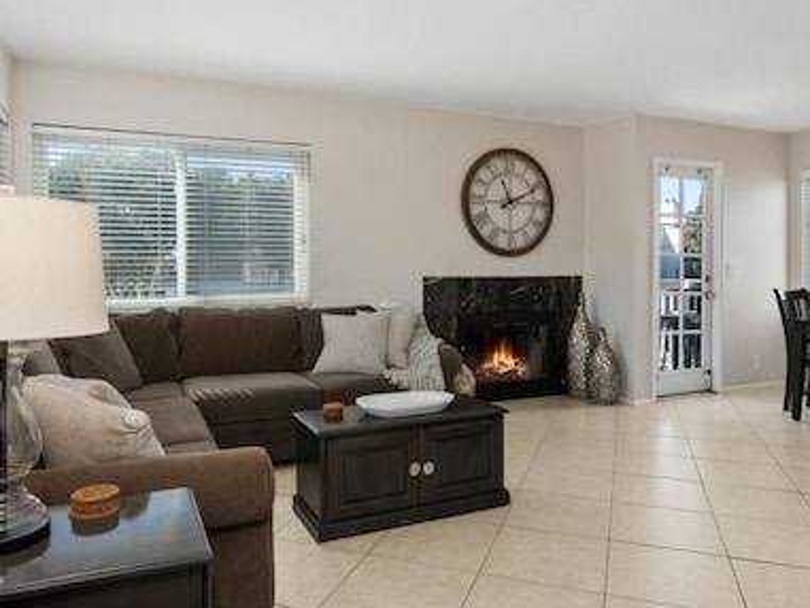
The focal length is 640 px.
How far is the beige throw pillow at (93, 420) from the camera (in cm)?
174.5
